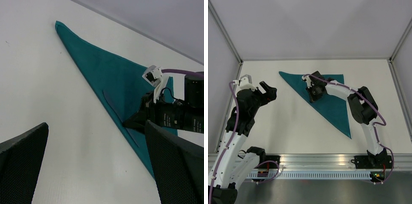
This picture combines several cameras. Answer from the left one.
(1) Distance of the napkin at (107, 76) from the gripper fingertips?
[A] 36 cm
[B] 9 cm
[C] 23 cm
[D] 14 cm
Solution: [A] 36 cm
